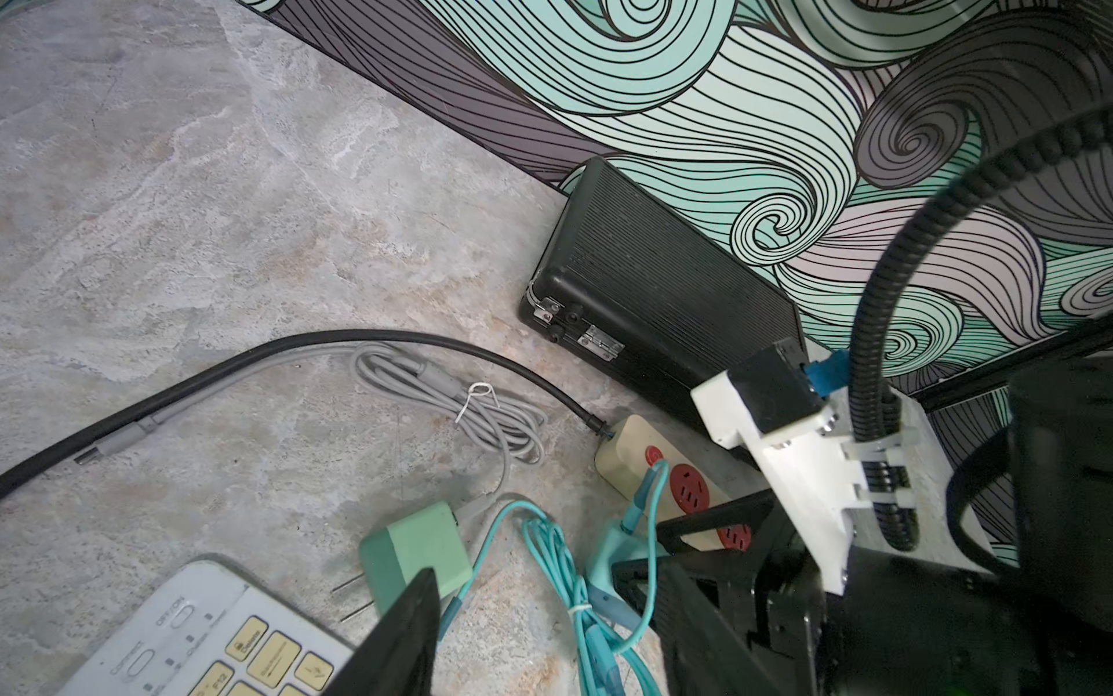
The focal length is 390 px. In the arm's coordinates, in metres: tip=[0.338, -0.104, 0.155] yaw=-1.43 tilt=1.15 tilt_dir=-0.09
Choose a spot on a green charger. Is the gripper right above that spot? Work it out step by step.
Green charger: pixel (419, 542)
Where the gripper would land: (421, 618)
Offset right in the picture ≈ -0.012 m
Offset up in the picture ≈ 0.029 m
Picture right, in the arm's axes = (cos(yaw), sin(yaw)) = (cos(-1.43), sin(-1.43)) = (0.140, -0.990)
Picture up, in the arm's axes = (-sin(yaw), cos(yaw)) = (0.990, 0.140)
Move = offset right × picture right + offset up × picture up = -0.012 × (0.140, -0.990) + 0.029 × (0.990, 0.140) = (0.027, 0.016) m
Goal = tip + move = (0.338, -0.104) + (0.027, 0.016) = (0.365, -0.088) m
Length of the move = √(0.027² + 0.016²) = 0.031 m
Lined up (within 0.02 m)? 0.031 ≥ 0.02, so no
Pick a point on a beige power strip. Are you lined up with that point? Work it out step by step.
Beige power strip: pixel (639, 445)
Where the gripper would land: (421, 618)
Offset right in the picture ≈ 0.136 m
Offset up in the picture ≈ 0.104 m
Picture right, in the arm's axes = (cos(yaw), sin(yaw)) = (cos(-1.43), sin(-1.43)) = (0.140, -0.990)
Picture up, in the arm's axes = (-sin(yaw), cos(yaw)) = (0.990, 0.140)
Move = offset right × picture right + offset up × picture up = 0.136 × (0.140, -0.990) + 0.104 × (0.990, 0.140) = (0.122, -0.120) m
Goal = tip + move = (0.338, -0.104) + (0.122, -0.120) = (0.460, -0.224) m
Length of the move = √(0.122² + (-0.120)²) = 0.171 m
Lined up (within 0.02 m)? 0.171 ≥ 0.02, so no
